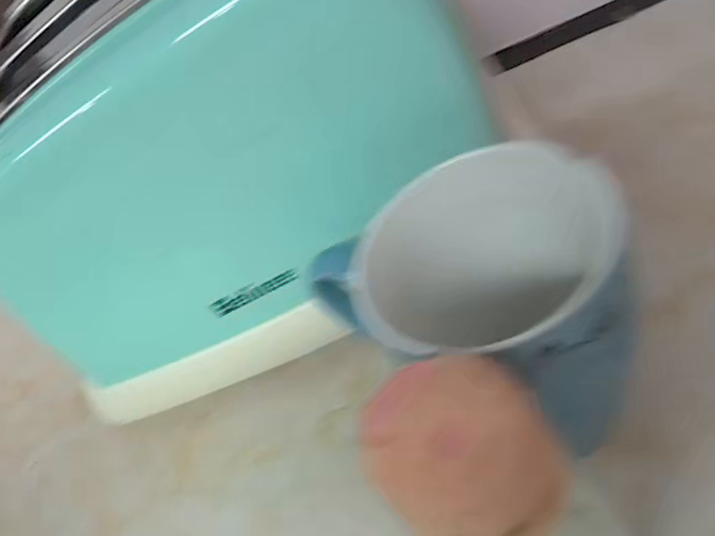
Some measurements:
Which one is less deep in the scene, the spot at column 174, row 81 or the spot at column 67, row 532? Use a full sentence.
Between the spot at column 174, row 81 and the spot at column 67, row 532, the lens is nearest to the spot at column 174, row 81.

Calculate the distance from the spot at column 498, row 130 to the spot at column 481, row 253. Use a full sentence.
A string stretched from the spot at column 498, row 130 to the spot at column 481, row 253 would measure 2.9 inches.

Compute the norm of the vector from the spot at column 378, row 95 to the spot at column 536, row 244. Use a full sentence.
The distance of the spot at column 378, row 95 from the spot at column 536, row 244 is about 3.3 inches.

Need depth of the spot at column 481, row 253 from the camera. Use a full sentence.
The picture puts the spot at column 481, row 253 at a depth of 11.3 inches.

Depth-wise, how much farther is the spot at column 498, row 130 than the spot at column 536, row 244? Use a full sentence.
The depth offset of the spot at column 498, row 130 relative to the spot at column 536, row 244 is 2.5 inches.

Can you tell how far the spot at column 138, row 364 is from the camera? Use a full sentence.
The distance between the lens and the spot at column 138, row 364 is 14.7 inches.

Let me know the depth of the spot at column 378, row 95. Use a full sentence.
The spot at column 378, row 95 sits 11.9 inches from the camera.

